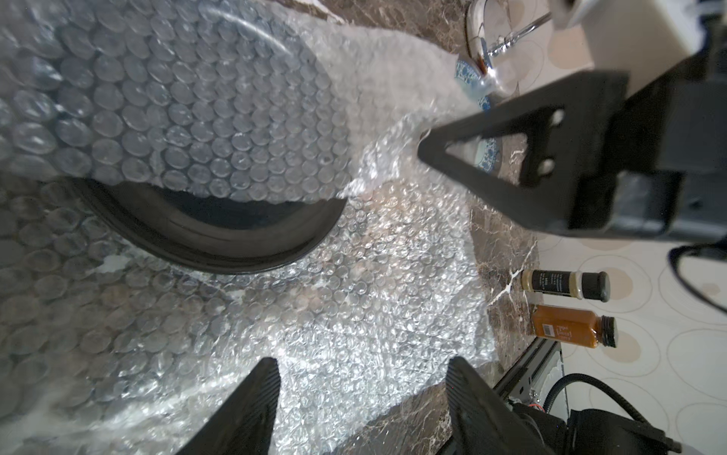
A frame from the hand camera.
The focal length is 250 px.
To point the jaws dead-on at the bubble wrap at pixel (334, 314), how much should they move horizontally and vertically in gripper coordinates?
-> 1.9 cm left, 5.3 cm down
